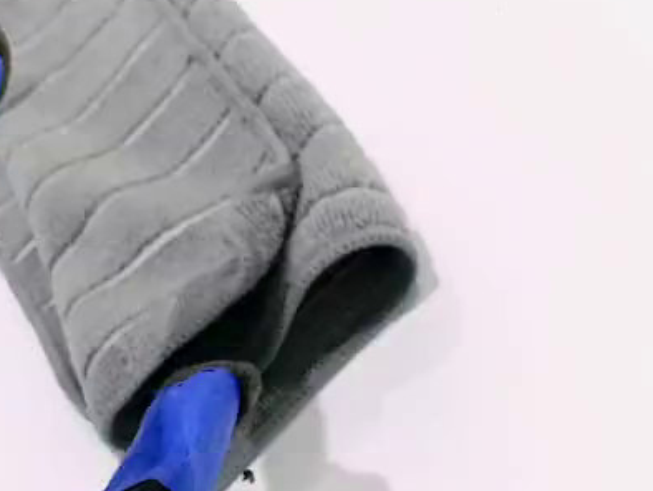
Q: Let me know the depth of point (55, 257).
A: ~0.192 m
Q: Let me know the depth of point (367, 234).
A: ~0.163 m
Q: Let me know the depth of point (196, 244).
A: ~0.174 m
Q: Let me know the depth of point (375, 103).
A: ~0.197 m
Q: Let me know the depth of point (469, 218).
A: ~0.174 m
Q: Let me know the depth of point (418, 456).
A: ~0.163 m
